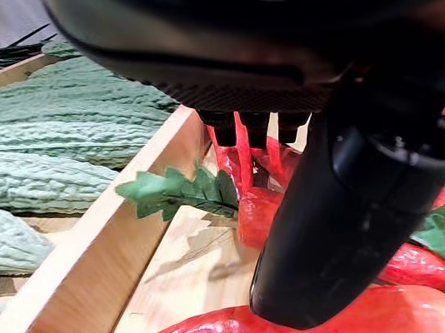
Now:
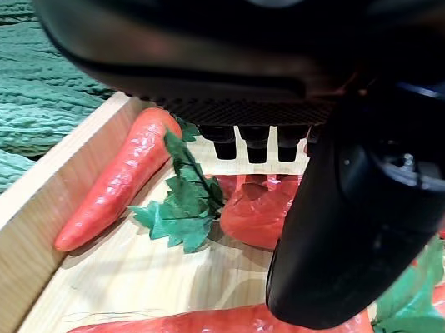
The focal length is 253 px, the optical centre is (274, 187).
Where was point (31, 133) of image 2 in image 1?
[110, 147]
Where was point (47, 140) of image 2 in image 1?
[125, 152]
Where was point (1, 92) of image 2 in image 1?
[80, 113]
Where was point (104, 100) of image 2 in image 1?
[170, 113]
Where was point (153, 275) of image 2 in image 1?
[236, 276]
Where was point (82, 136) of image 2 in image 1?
[159, 144]
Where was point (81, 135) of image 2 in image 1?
[158, 143]
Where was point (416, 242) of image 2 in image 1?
on the gripper
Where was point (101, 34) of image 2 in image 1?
on the gripper
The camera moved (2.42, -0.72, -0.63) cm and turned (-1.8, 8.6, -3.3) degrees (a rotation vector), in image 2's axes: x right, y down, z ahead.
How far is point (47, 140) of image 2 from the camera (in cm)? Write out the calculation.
Match in image 1: (125, 152)
Lens distortion: small
With the camera's turn undone = (125, 152) rotated by (1.8, -8.6, 3.3) degrees = (70, 129)
Parallax in x = 70 - 47 = 23 px
Pixels from centre = 70 - 274 = -204 px
Depth = (focal length · move right - pixels from centre · move ahead) / parallax = (253 · 2.42 - (-204) · (-0.63)) / 23 = (612.26 - 128.52) / 23 = 483.74 / 23 = 21.0 cm
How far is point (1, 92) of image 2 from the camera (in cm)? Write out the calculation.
Match in image 1: (80, 113)
Lens distortion: too large to triangulate
Depth ≈ 21.8 cm
